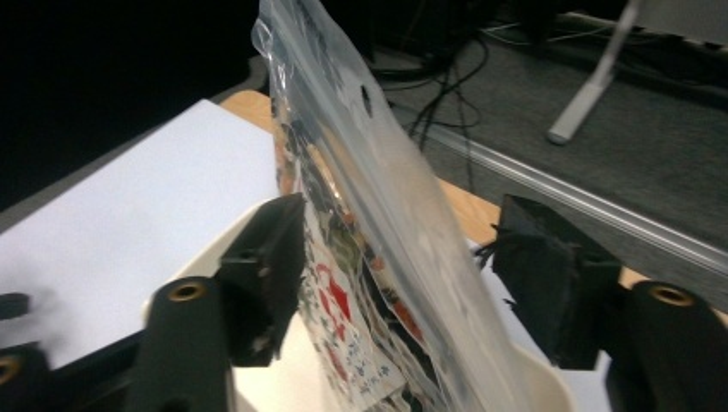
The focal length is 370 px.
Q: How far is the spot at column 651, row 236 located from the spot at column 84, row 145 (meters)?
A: 1.745m
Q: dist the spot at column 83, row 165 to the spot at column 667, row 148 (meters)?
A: approx 1.948m
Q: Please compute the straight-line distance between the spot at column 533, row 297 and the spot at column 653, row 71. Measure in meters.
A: ~1.910m
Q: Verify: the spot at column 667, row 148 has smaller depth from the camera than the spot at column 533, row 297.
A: No
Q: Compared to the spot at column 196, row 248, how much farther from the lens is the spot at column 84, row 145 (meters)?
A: Depth difference is 0.819m.
